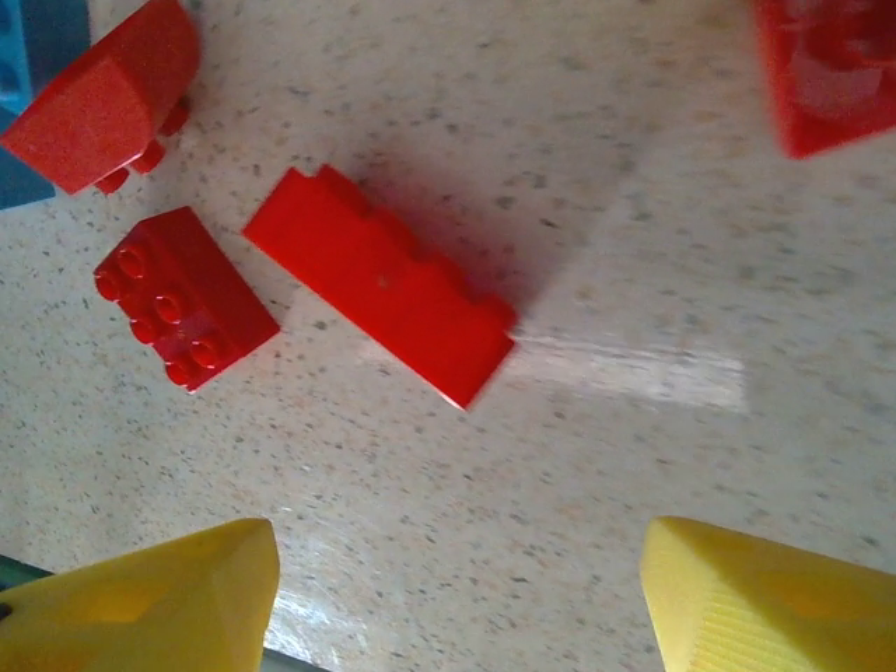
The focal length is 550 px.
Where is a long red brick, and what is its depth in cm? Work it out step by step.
Pixel: (380, 287)
Edge pixels: (273, 191), (498, 367)
Size in pixels = √((498 − 273)² + (367 − 191)²) = 286 px
True size ≈ 6.2 cm
Depth = focal length × true size / size in pixels = 550 × 6.2 / 286 = 11.9 cm
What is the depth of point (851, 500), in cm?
13.6
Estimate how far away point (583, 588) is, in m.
0.18
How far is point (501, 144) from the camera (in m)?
0.13
